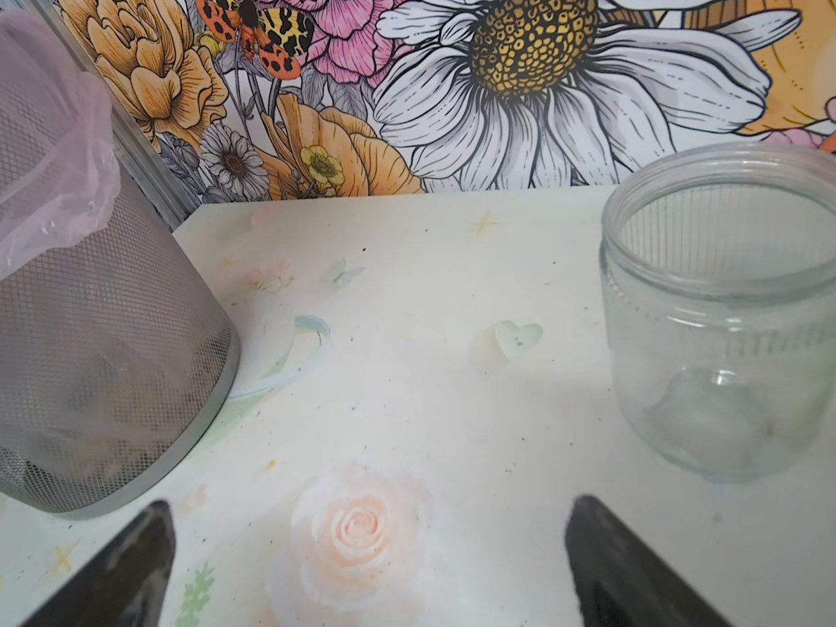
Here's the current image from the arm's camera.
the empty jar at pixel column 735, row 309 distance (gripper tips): 5.0 inches.
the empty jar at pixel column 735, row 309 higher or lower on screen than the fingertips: Higher.
